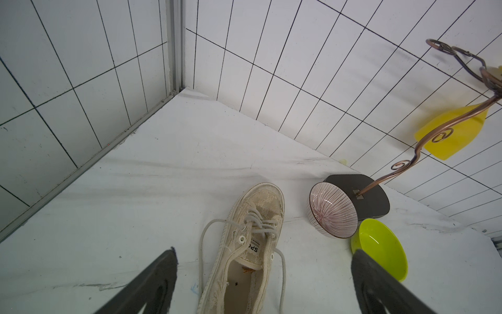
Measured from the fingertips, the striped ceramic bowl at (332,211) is 35.7 cm away.
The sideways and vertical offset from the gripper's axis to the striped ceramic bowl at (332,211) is 16.9 cm right and 19.6 cm down.
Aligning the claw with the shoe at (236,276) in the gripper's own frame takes 3.1 cm left and 16.3 cm down.
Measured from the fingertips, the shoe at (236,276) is 18.7 cm away.
